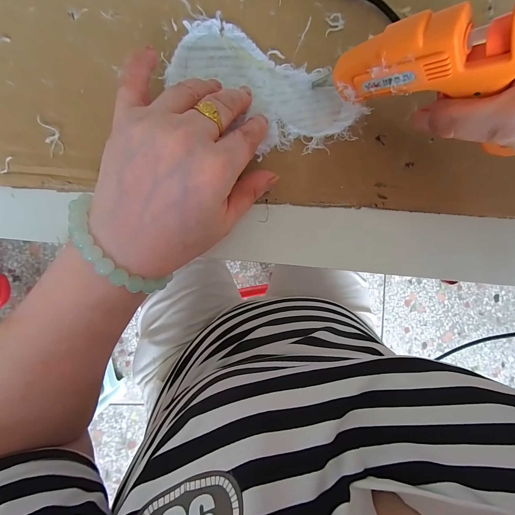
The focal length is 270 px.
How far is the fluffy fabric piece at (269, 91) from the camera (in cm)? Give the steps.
Edge pixels: (172, 54), (353, 139)
True span ~ 15.0 cm
Apparent span = sqrt((353 - 172)**2 + (139 - 54)**2) = 200 px
Depth = focal length * true span / apparent span = 270 * 15.0 / 200 = 20.2 cm
